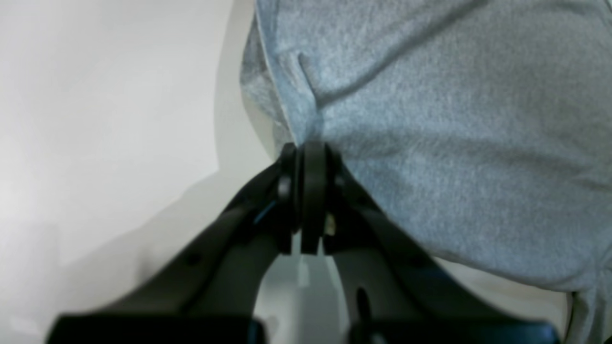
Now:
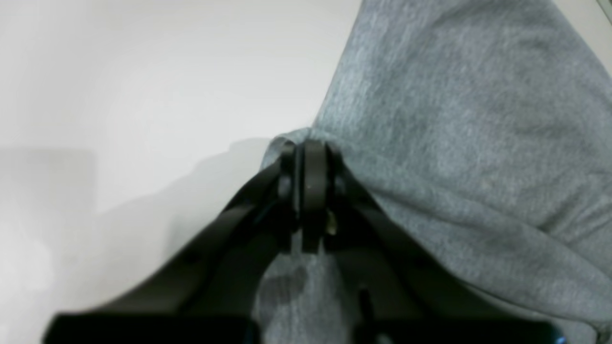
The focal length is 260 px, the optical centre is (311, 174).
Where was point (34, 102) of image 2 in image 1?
out of view
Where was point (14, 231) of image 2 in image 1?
out of view
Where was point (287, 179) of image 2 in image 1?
on the gripper
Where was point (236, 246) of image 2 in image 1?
on the gripper
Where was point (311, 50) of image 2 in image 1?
out of view
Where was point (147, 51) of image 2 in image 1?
out of view
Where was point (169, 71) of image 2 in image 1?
out of view
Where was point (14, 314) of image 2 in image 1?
out of view
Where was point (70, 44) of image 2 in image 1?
out of view
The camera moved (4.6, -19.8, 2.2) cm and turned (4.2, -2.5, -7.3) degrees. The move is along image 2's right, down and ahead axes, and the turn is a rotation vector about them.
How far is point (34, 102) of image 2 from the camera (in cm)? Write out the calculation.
In image 1: out of view, so can't triangulate
Estimated depth ≈ 11.2 cm
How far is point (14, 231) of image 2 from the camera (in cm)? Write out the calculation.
In image 1: out of view, so can't triangulate
Estimated depth ≈ 10.9 cm
